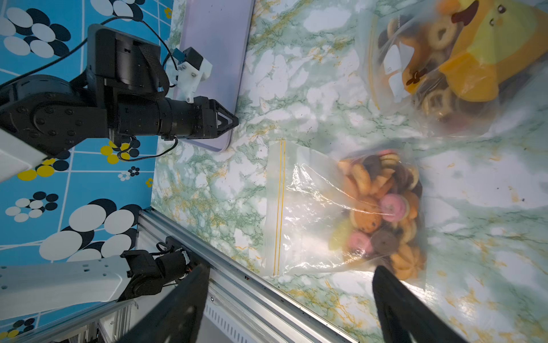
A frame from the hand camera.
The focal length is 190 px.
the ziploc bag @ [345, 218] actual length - 0.24 m.
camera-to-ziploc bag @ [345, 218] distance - 0.29 m.
